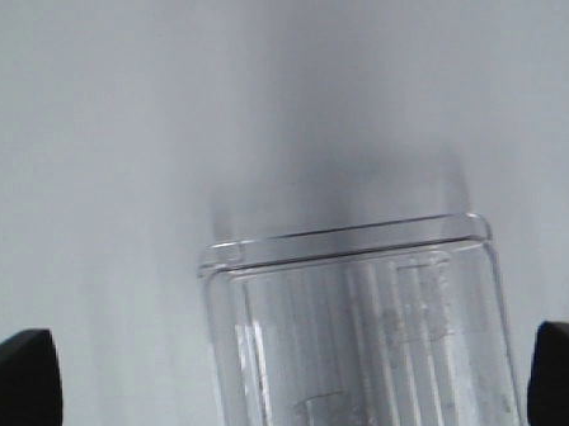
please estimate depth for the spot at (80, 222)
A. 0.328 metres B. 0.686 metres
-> A
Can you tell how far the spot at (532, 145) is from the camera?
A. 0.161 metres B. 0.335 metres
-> B
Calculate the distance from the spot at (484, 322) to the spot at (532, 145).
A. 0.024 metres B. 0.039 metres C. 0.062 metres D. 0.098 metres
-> D
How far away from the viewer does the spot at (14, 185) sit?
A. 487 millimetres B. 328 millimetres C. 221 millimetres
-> B
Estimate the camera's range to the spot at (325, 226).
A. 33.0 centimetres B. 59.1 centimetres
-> A
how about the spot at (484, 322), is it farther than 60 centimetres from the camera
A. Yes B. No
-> B
